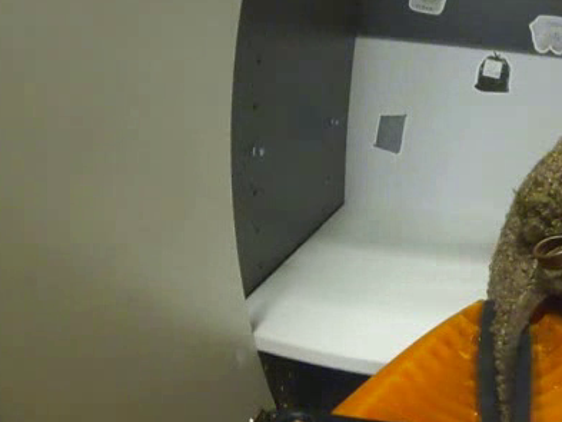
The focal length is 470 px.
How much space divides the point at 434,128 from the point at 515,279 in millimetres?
347

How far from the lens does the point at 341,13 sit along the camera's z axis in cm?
38.2

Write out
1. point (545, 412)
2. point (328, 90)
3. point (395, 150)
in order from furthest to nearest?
point (395, 150)
point (328, 90)
point (545, 412)

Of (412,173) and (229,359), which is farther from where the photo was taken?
(412,173)

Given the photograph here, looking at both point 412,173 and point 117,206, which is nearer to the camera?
point 117,206

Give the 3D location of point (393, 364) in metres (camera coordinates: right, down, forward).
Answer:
(0.025, 0.046, 0.113)

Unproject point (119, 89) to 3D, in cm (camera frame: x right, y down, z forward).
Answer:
(-6.1, -4.2, 15.4)

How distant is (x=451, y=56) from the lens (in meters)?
0.402

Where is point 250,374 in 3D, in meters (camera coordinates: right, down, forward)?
(-0.031, 0.117, 0.281)

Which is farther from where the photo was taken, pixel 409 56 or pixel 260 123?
pixel 409 56

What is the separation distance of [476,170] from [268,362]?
305 mm

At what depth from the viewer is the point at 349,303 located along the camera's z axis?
12.52 inches

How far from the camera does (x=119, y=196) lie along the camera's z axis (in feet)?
0.548

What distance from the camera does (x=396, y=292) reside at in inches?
13.00

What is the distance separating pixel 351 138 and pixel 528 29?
228mm

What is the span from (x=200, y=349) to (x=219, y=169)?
0.104m

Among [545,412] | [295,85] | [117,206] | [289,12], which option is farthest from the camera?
[295,85]

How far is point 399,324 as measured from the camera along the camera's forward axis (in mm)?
289

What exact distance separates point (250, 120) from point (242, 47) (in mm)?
54

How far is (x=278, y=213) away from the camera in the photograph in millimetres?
356

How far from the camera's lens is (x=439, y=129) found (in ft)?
1.440

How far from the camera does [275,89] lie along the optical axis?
12.13 inches
